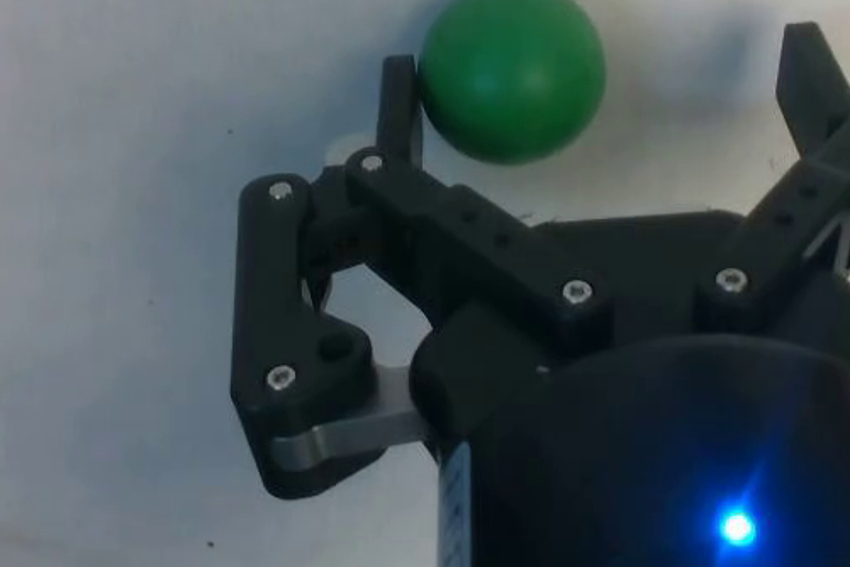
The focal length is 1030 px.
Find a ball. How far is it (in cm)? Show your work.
Position in the image: (511, 68)
Edges: (445, 138), (578, 5)
Apparent size = sqrt((578 - 445)**2 + (138 - 5)**2) = 188 px
Physical size ~ 4.2 cm
Distance = focal length * physical size / apparent size = 1030 * 4.2 / 188 = 23.0 cm
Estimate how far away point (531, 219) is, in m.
0.306
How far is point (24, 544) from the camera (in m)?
0.428
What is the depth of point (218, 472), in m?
0.394
